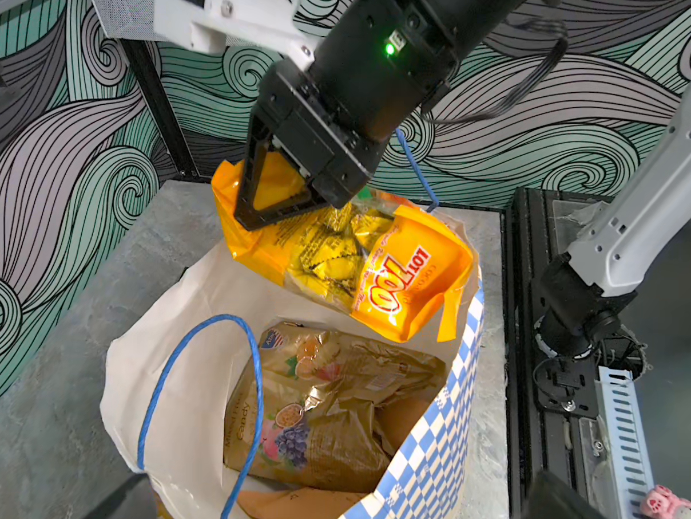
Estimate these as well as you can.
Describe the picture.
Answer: A robot arm holds an orange and clear packet above an open paper bag with a brown packet inside, in front of a wall with a swirling pattern.
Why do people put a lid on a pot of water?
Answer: A lid traps heat so the water boils faster.
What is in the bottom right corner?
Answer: A small pink object
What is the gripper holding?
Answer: The black gripper is holding an orange packet with a clear window showing yellow wrapped pieces.
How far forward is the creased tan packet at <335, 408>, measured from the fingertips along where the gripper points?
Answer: Approximately 0.262m.
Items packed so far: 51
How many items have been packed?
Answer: 51 items
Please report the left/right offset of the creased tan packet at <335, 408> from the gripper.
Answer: Left: 0.002m.
